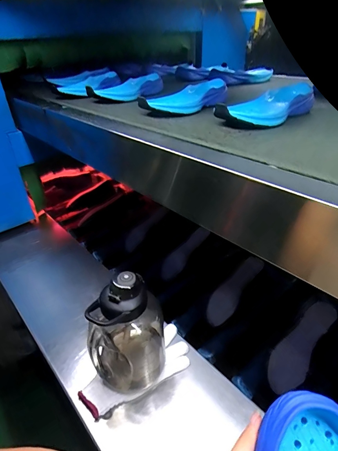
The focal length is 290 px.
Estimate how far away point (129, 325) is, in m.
0.443
